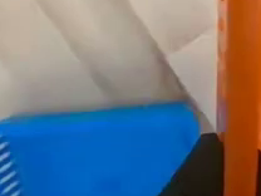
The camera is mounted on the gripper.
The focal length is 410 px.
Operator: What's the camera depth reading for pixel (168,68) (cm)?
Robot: 24.4
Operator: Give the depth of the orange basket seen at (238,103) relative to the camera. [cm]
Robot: 6.6
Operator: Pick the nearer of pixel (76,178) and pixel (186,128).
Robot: pixel (186,128)
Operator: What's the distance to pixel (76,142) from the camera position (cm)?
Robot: 27.6
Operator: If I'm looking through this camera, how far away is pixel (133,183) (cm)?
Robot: 27.4
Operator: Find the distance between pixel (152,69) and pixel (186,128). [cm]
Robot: 4.1
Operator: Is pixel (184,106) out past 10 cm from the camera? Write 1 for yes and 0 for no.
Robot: 1
